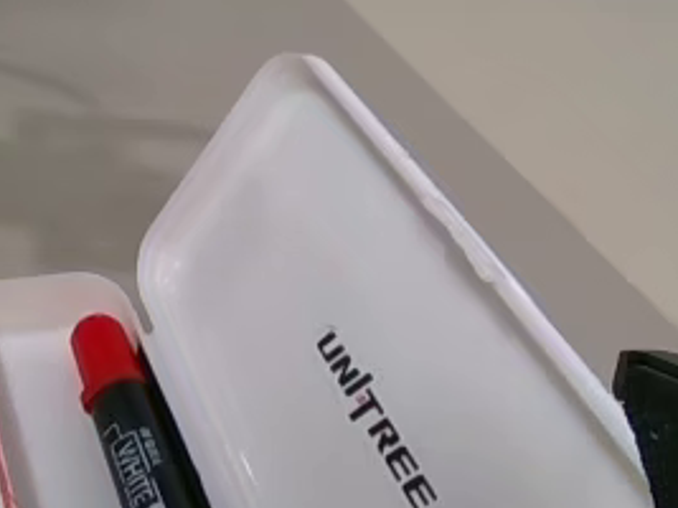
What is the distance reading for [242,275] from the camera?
26.0cm

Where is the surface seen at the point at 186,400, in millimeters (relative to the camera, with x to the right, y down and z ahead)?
(-41, 39, 263)

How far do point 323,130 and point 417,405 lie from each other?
0.077m

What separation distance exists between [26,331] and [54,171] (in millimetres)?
98

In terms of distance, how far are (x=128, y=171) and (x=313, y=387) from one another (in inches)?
7.33

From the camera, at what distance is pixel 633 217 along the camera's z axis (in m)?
0.448

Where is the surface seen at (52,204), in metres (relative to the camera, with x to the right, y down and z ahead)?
(-0.106, -0.018, 0.362)

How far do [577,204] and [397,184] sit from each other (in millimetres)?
238

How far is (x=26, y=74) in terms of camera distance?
43.6 cm

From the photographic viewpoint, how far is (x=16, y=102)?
41.6cm

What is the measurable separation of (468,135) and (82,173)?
0.187 metres

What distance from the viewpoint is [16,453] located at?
0.864ft

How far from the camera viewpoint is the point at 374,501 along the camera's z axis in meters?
0.209

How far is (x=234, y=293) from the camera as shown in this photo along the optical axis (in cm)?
26.1

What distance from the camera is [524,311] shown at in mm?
188

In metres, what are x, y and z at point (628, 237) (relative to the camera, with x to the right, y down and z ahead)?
(0.117, -0.006, 0.433)

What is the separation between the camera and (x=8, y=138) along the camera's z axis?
39.3 cm

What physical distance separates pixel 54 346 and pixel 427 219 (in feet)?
0.453
